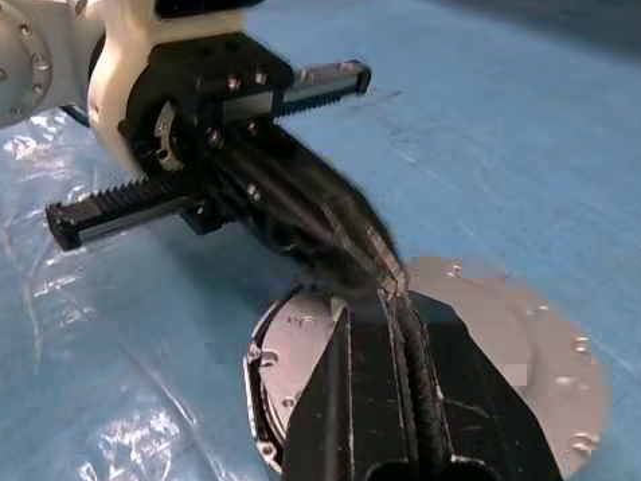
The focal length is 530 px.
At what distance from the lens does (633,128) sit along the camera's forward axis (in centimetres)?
32.1

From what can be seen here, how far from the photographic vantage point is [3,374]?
21.1 centimetres

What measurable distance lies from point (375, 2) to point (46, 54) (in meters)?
0.43

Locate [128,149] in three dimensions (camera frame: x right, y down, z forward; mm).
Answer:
(-62, -29, 174)

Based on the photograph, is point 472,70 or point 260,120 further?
point 472,70

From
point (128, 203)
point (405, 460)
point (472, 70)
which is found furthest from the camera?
point (472, 70)

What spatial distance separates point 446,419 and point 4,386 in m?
0.20

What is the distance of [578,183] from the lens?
278 millimetres

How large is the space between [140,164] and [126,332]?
82mm

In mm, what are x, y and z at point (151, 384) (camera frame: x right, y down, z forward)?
(-65, 56, 202)

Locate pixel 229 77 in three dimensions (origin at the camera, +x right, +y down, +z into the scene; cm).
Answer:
(-2.7, -4.9, 16.1)

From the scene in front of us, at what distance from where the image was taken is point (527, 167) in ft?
0.96

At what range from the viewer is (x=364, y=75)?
0.670ft

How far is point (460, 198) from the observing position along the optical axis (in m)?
0.28

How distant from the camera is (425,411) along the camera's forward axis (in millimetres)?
67

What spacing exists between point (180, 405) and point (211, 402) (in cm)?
1.1

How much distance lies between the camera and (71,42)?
19.4cm

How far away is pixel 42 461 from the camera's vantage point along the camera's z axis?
7.11 inches

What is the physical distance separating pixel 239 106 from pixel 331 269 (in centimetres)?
6.0

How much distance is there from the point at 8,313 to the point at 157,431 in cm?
10.2

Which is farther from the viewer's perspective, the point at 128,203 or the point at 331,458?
the point at 128,203

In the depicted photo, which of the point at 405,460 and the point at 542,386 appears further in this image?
the point at 542,386

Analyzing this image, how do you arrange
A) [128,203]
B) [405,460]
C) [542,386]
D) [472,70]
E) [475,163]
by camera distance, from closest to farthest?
1. [405,460]
2. [542,386]
3. [128,203]
4. [475,163]
5. [472,70]
